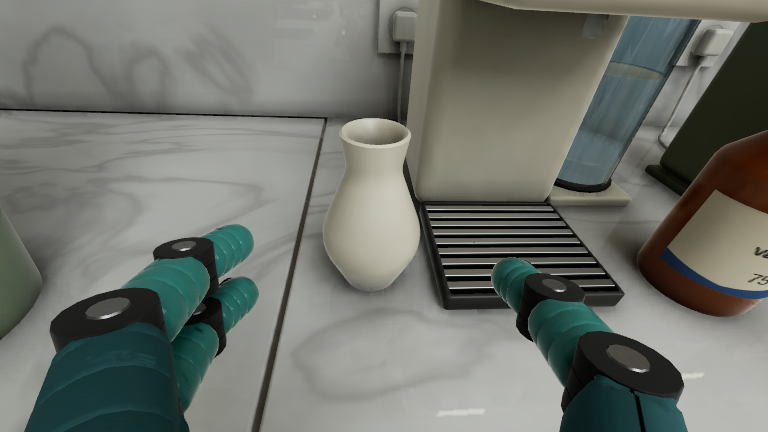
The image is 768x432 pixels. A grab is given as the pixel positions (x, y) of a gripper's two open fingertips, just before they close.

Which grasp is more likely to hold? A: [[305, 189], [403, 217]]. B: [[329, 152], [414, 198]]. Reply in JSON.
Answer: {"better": "B", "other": "misses"}

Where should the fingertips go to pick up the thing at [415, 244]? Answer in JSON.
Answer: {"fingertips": [[323, 177], [423, 181]]}

